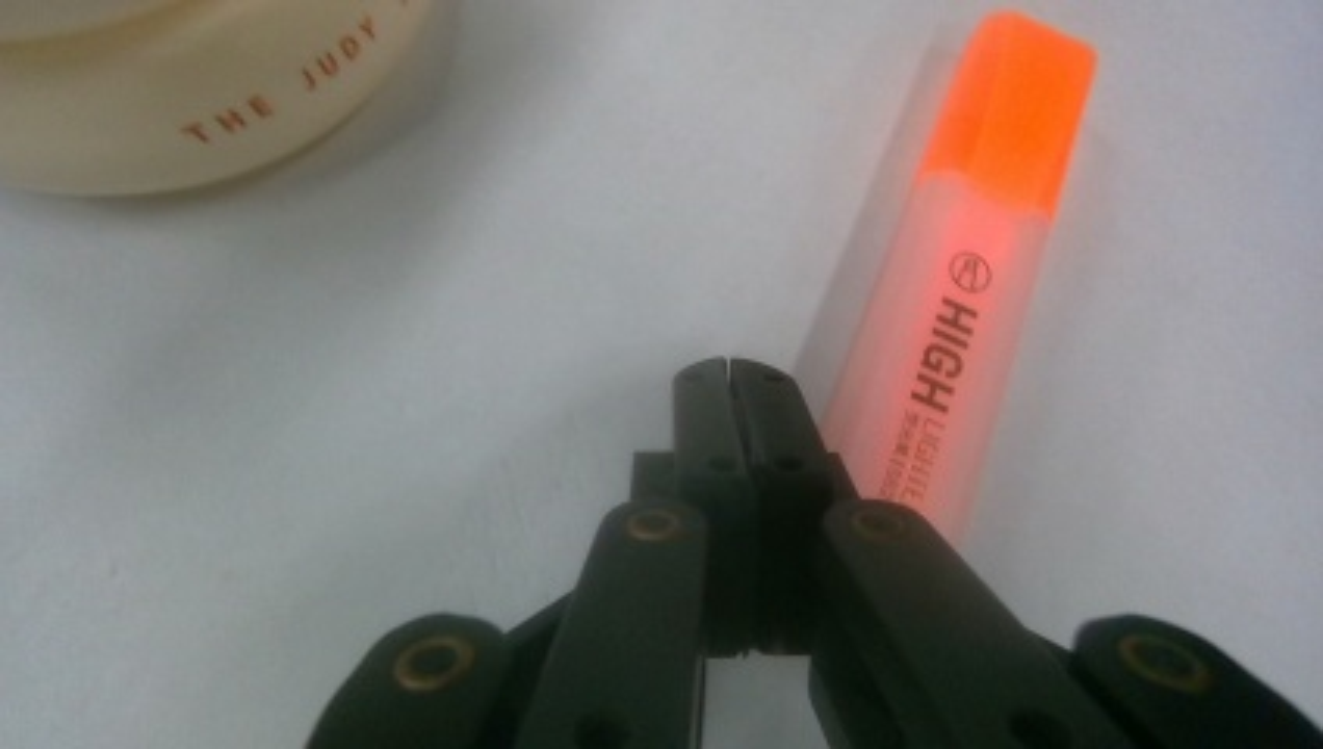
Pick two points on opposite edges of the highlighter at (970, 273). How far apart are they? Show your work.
Real size ≈ 2.4 cm
Edge pixels: (891, 251), (1029, 290)
Size in pixels = √((1029 − 891)² + (290 − 251)²) = 143 px
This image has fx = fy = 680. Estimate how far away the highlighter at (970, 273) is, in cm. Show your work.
Distance = focal length × real size ÷ size in pixels = 680 × 2.4 ÷ 143 = 11.4 cm
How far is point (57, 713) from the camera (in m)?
0.095
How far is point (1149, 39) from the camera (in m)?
0.146
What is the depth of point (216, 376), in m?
0.108
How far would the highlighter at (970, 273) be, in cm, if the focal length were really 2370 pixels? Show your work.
Distance = focal length × real size ÷ size in pixels = 2370 × 2.4 ÷ 143 = 39.8 cm
